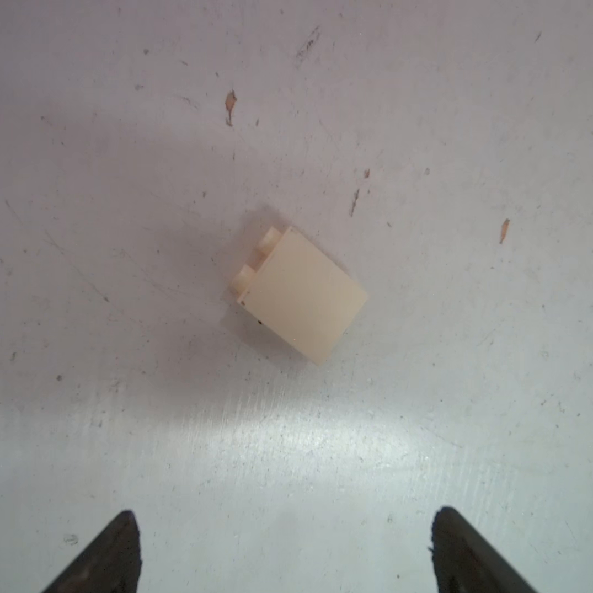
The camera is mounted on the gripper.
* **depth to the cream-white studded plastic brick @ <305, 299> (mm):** 132
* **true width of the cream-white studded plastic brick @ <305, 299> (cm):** 3.8
